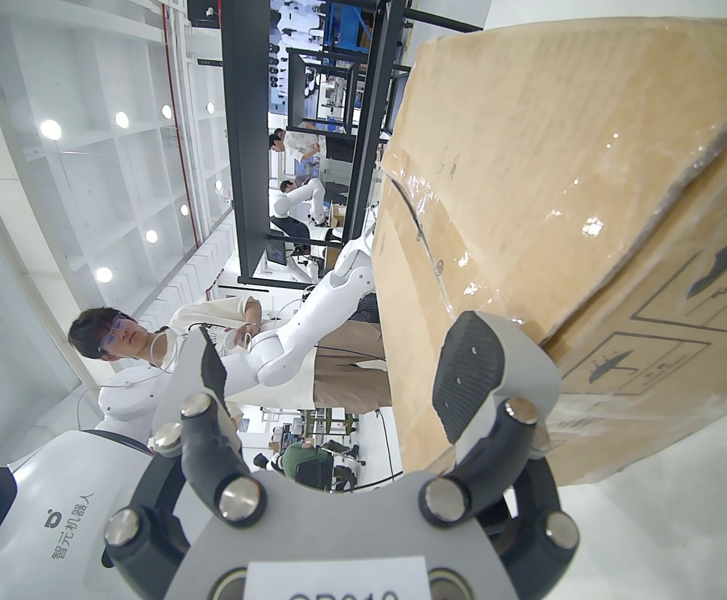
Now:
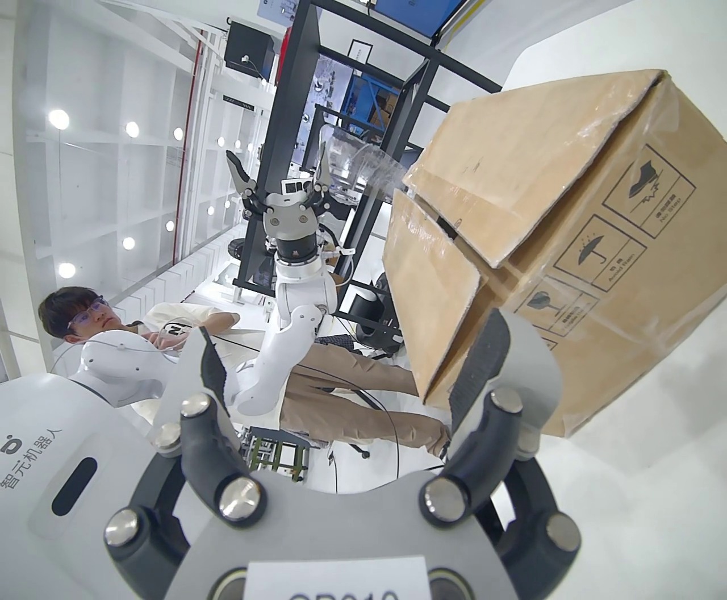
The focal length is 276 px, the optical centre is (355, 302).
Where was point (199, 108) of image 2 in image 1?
[180, 77]
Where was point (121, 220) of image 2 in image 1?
[139, 215]
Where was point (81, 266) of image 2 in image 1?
[116, 268]
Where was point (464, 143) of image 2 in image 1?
[434, 120]
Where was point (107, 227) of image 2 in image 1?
[128, 225]
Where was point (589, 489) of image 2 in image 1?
[613, 551]
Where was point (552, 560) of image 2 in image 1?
on the gripper
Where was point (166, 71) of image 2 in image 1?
[138, 48]
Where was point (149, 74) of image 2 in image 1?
[121, 56]
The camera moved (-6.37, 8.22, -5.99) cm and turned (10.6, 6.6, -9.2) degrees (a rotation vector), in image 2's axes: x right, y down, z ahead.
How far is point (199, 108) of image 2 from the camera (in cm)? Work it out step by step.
In image 1: (180, 77)
Lens distortion: too large to triangulate
Estimated depth ≈ 430.1 cm
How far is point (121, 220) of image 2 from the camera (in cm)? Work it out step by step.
In image 1: (139, 215)
Lens distortion: too large to triangulate
Estimated depth ≈ 410.4 cm
